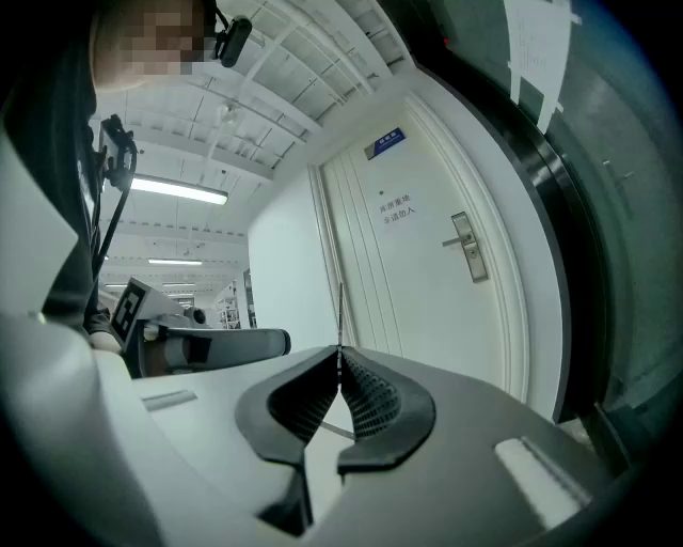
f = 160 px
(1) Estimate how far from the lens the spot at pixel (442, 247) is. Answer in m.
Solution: approximately 0.7 m
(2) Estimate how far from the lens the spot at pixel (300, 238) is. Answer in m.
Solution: approximately 1.3 m
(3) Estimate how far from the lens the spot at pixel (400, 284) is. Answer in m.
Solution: approximately 0.8 m
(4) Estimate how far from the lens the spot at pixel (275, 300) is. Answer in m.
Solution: approximately 1.4 m
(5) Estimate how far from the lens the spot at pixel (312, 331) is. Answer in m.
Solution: approximately 1.1 m
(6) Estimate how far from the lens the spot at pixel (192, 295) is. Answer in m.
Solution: approximately 3.6 m
